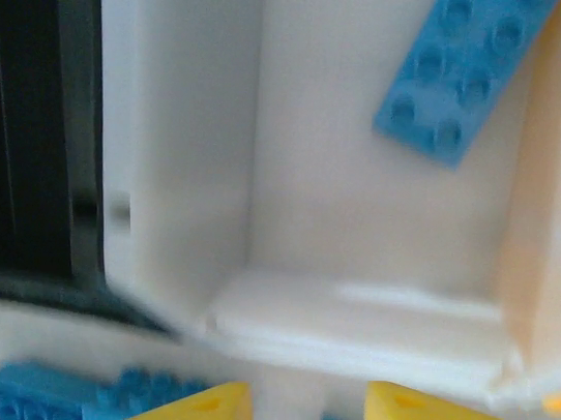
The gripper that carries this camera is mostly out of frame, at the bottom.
The horizontal offset in the image from the tool tip to the white bin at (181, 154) is 35 mm to the left.
Horizontally, the blue plate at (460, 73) is offset from the gripper to the right.
Along where the gripper points, the separation between its tips and the blue plate is 68 mm.
In the camera picture, the jaws need to travel toward the white bin by going up.
The white bin lies ahead of the gripper tips, along the gripper axis, by 45 mm.
